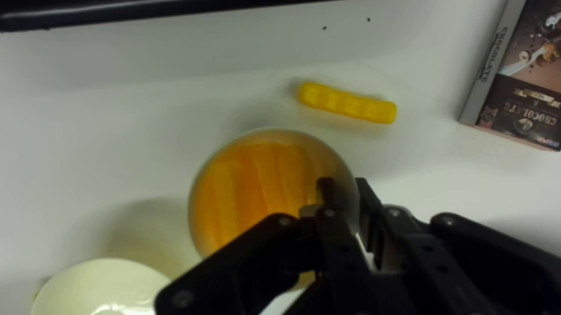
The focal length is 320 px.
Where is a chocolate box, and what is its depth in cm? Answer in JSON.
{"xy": [521, 82], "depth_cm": 15.9}
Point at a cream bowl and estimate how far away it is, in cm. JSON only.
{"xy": [101, 286], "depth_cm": 17.0}
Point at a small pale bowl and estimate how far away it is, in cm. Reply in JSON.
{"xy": [330, 158], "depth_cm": 16.8}
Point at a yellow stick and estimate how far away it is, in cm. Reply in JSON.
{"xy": [348, 103], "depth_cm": 16.7}
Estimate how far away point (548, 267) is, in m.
0.096
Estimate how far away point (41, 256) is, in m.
0.189
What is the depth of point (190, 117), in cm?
17.6
